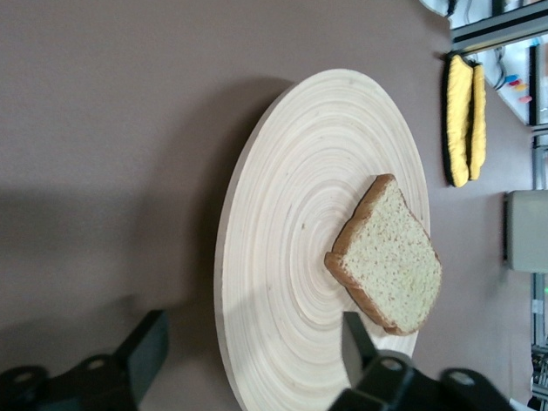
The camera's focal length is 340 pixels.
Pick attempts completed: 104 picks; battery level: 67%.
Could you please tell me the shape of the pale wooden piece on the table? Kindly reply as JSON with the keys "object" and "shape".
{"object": "pale wooden piece", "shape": "round"}
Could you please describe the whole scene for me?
A slice of bread with a brown crust rests on a pale, round wooden plate on a grey-brown surface. Two black gripper jaws, set apart from each other, reach in from the bottom edge. A yellow and black item, a grey box-like object and some metal framing can be seen towards the right.
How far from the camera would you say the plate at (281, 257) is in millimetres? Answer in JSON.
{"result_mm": 249}
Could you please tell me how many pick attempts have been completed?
104 picks have been completed.
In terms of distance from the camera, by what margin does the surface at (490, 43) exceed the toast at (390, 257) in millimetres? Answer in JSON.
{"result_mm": 220}
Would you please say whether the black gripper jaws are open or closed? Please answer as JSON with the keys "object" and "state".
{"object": "gripper jaws", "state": "open"}
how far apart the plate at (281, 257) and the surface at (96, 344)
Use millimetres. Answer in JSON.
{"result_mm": 129}
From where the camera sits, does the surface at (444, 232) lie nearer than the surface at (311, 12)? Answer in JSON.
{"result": false}
